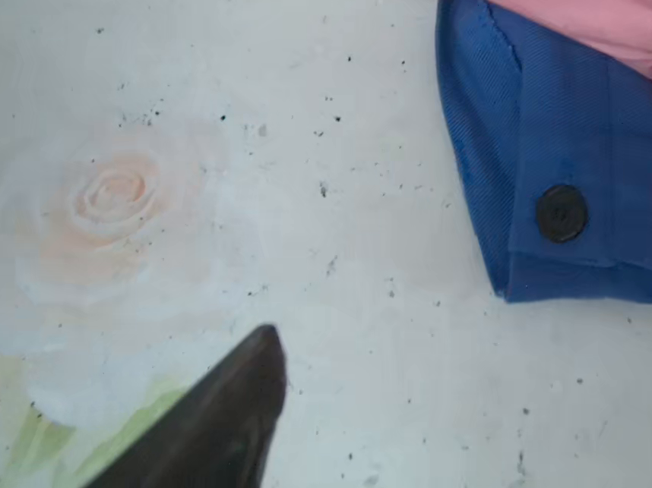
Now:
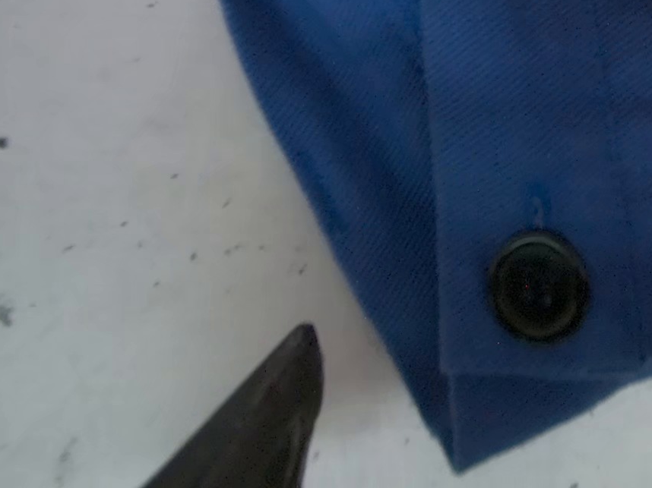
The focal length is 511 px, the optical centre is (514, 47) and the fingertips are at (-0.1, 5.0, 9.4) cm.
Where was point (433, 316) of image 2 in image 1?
[507, 225]
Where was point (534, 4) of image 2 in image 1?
[576, 79]
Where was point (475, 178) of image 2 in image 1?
[538, 157]
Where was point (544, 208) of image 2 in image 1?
[570, 175]
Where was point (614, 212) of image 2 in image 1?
[605, 182]
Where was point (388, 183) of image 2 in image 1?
[495, 164]
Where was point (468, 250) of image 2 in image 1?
[531, 191]
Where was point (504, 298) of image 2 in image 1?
[544, 216]
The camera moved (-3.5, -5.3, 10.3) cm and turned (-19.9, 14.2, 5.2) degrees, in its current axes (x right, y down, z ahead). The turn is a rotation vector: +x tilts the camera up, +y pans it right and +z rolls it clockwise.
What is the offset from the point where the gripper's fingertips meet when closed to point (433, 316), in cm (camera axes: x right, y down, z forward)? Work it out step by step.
Same point in image 1: (507, 225)
Lens distortion: small
With the camera's turn undone = (507, 225) rotated by (19.9, -14.2, -5.2) degrees = (388, 48)
Shift in y = 48 − 316 = -268 px
Pixels from centre = 48 − 47 = 1 px
Depth = (focal length × move down − pixels from centre × move ahead) ÷ shift = (511 × (-5.3) − 1 × 10.3) ÷ (-268) = (-2708.3 − 10.3) ÷ (-268) = -2718.6 ÷ (-268) = 10.1 cm
Right of the camera ≈ -1.6 cm
Down from the camera ≈ 5.0 cm
Offset = (right, down, depth) − fingertips = (-1.6, 5.0, 10.1) − (-0.1, 5.0, 9.4) = (-1.5, 0.0, 0.7) cm
Would the fingertips close on that exact spot? maybe
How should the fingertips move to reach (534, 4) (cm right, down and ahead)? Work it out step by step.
Same point in image 1: (576, 79)
Lens distortion: small
With the camera's turn undone = (576, 79) rotated by (19.9, -14.2, -5.2) degrees = (442, -103)
Shift in y = -103 − 4 = -107 px
Pixels from centre = -103 − 47 = -150 px
Depth = (focal length × move down − pixels from centre × move ahead) ÷ shift = (511 × (-5.3) − (-150) × 10.3) ÷ (-107) = (-2708.3 − (-1545)) ÷ (-107) = -1163.3 ÷ (-107) = 10.9 cm
Right of the camera = (x − centre x) × depth ÷ focal length = (534 − 514) × 10.9 ÷ 511 = 0.4 cm
Down from the camera = (y − centre y) × depth ÷ focal length = (4 − 47) × 10.9 ÷ 511 = -0.9 cm
Offset = (right, down, depth) − fingertips = (0.4, -0.9, 10.9) − (-0.1, 5.0, 9.4) = (0.5, -5.9, 1.5) cm
Would the fingertips close on that exact spot? no
